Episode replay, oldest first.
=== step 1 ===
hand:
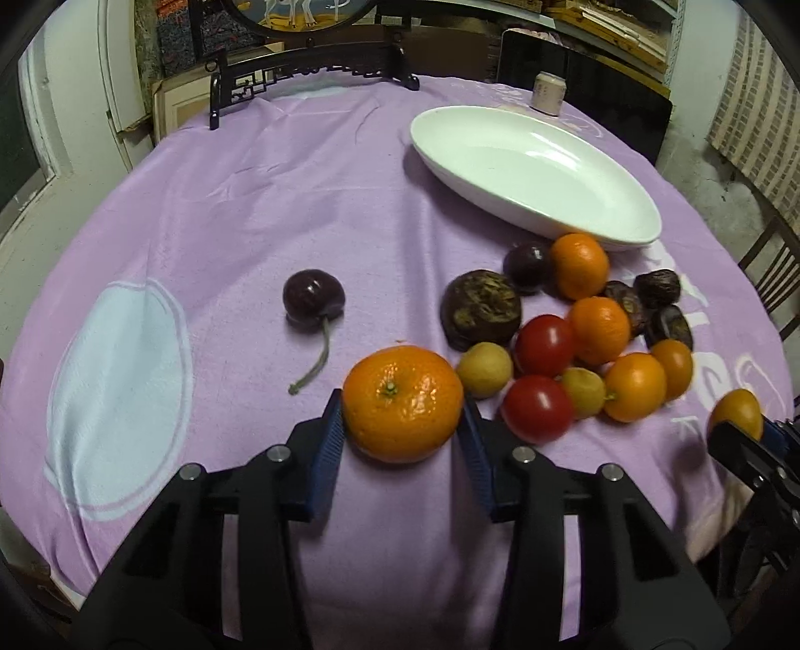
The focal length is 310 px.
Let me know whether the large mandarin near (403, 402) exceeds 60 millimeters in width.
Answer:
No.
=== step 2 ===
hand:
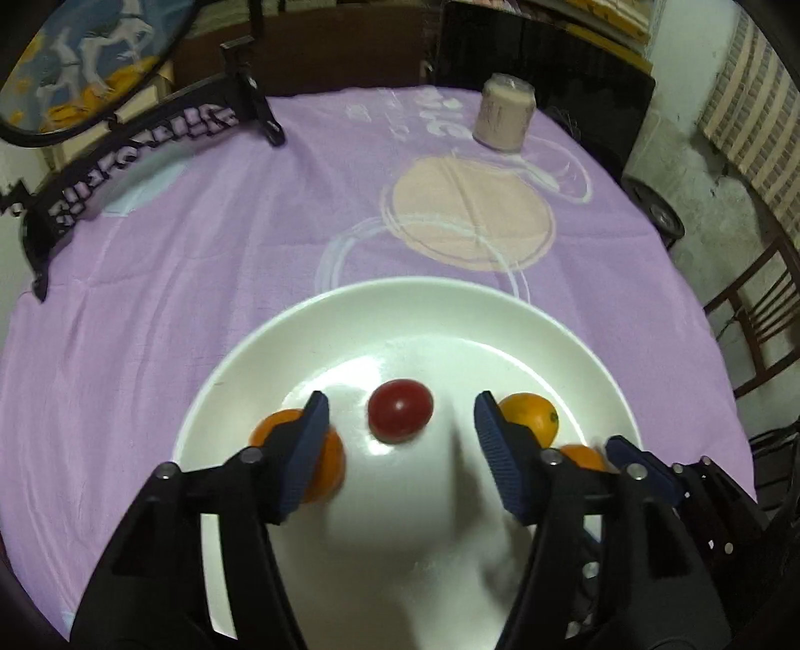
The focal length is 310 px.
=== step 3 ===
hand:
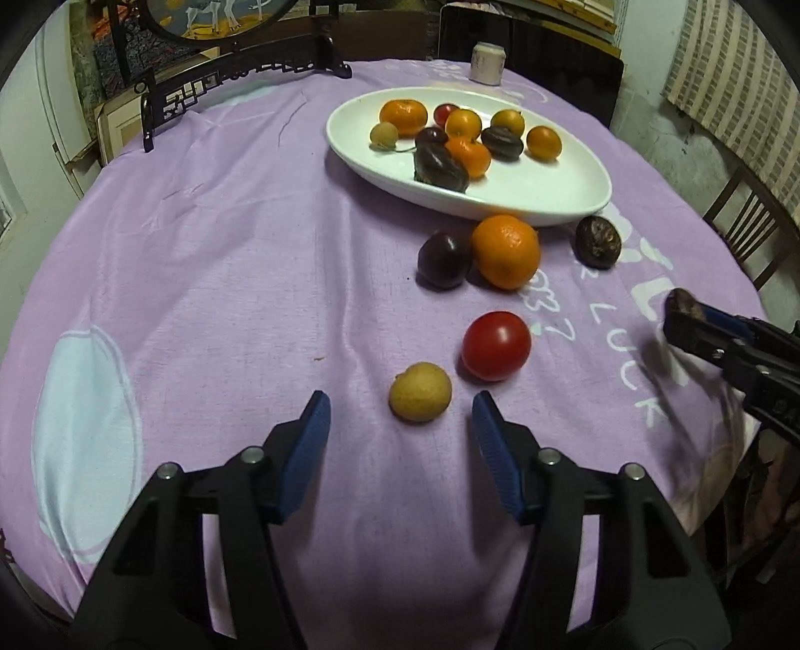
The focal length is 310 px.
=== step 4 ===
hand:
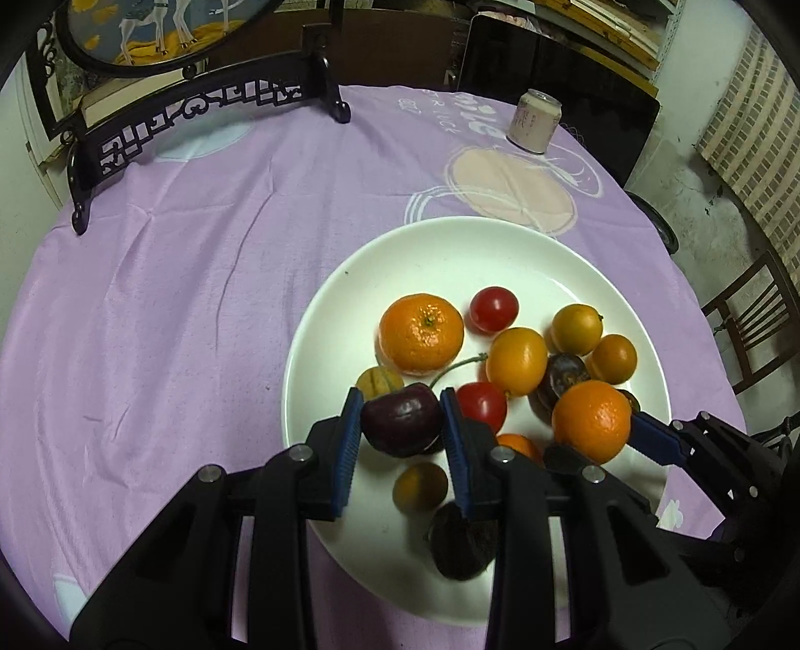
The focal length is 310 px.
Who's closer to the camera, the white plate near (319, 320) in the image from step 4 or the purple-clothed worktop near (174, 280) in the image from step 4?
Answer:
The white plate.
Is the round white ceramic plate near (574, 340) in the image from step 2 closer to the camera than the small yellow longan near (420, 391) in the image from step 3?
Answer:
No.
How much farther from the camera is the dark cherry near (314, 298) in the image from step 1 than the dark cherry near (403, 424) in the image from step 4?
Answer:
31 millimeters.
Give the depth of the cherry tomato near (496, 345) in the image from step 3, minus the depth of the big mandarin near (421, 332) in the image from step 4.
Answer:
-28 millimeters.
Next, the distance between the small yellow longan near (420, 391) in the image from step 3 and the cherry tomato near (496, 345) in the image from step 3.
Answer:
About 37 millimeters.
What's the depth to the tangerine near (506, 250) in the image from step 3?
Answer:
About 146 millimeters.
